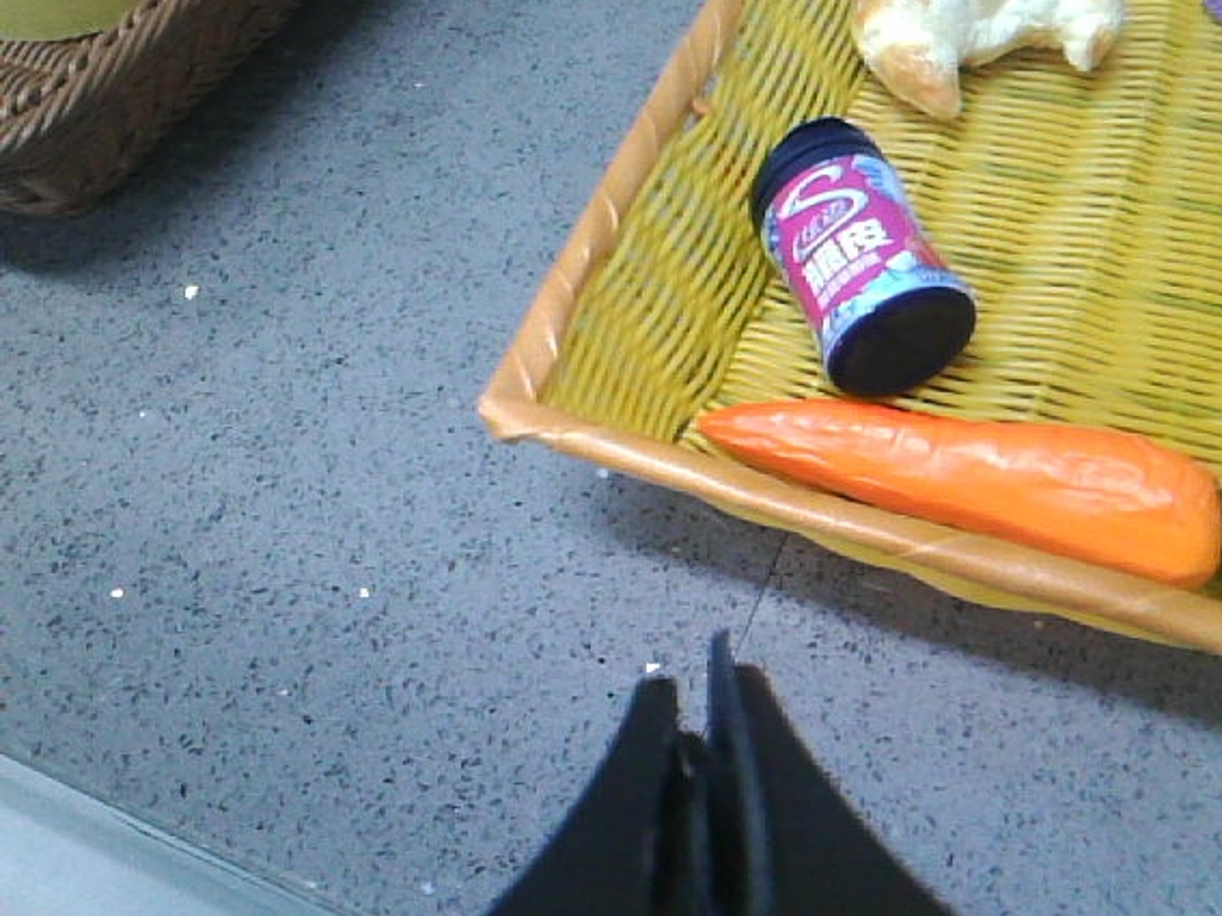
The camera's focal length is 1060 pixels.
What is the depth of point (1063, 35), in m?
0.402
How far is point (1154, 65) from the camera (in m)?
0.420
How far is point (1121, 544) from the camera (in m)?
0.271
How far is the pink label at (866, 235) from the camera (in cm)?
31.5
